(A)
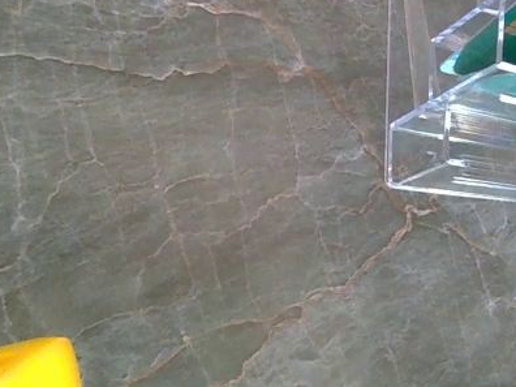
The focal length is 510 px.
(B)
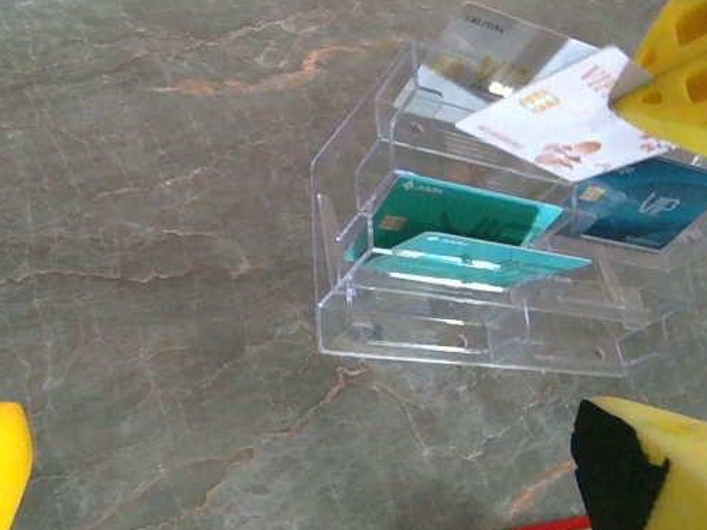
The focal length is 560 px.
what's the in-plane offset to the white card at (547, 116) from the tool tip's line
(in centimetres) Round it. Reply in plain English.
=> 9cm right and 2cm up.
